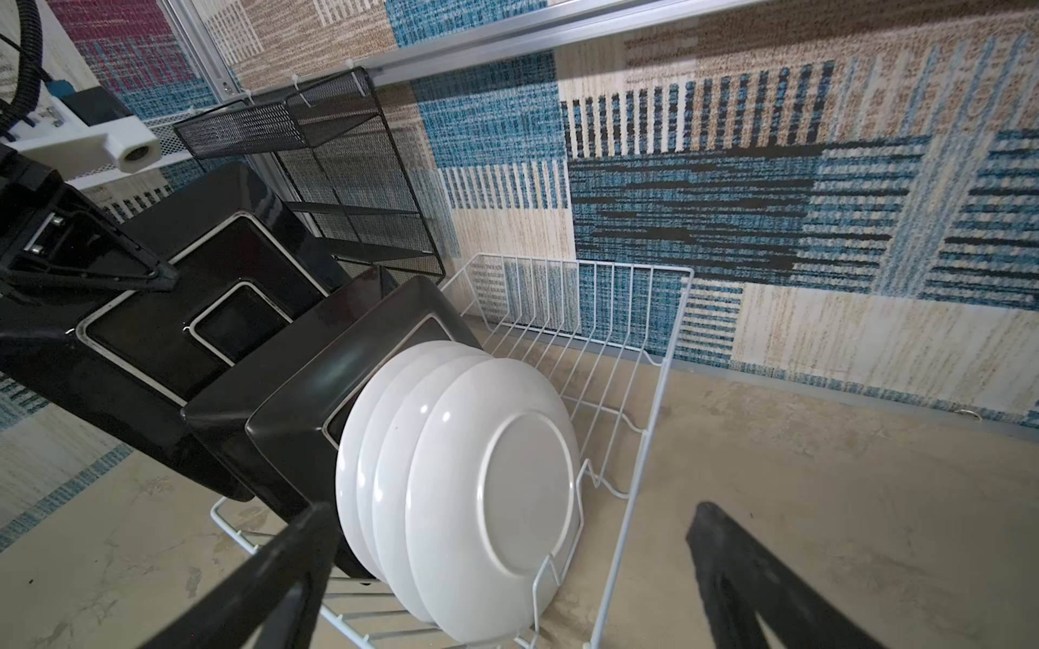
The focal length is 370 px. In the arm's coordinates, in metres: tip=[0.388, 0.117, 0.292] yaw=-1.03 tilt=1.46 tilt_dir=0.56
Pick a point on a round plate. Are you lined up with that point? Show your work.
Round plate: at (488, 501)
Spot straight below the gripper: below the picture
Gap right in the picture ≈ -0.042 m
Gap up in the picture ≈ 0.097 m
Picture right, in the arm's axes = (cos(yaw), sin(yaw)) = (cos(-1.03), sin(-1.03)) = (0.515, -0.857)
Picture up, in the arm's axes = (-sin(yaw), cos(yaw)) = (0.857, 0.515)
Move = gap right · picture right + gap up · picture up = -0.042 · (0.515, -0.857) + 0.097 · (0.857, 0.515) = (0.061, 0.086) m
Goal = tip + move = (0.388, 0.117) + (0.061, 0.086) = (0.449, 0.203) m
Length of the move = √(0.061² + 0.086²) = 0.105 m
Lined up (within 0.02 m)? 0.105 ≥ 0.02, so no
